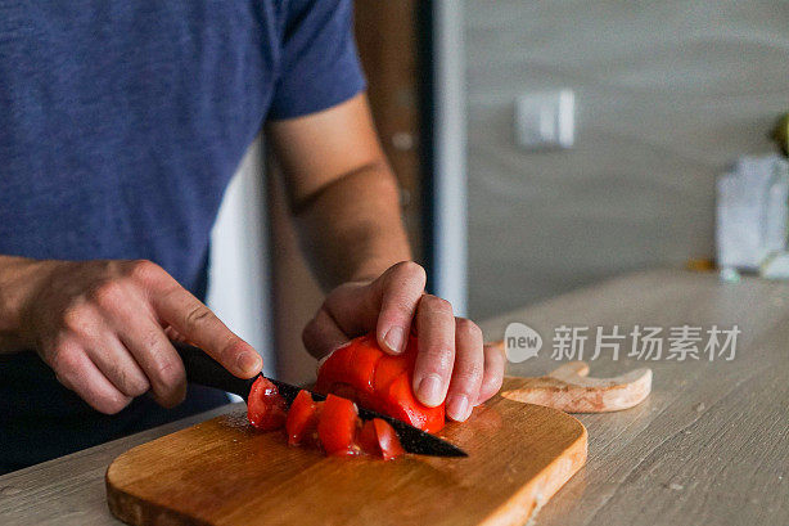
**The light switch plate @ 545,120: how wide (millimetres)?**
91 millimetres

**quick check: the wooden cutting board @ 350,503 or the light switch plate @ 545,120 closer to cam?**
the wooden cutting board

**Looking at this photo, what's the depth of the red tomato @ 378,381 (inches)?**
25.2 inches

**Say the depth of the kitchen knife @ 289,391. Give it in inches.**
25.7 inches

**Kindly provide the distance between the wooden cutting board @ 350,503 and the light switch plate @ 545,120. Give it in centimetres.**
90.6 centimetres

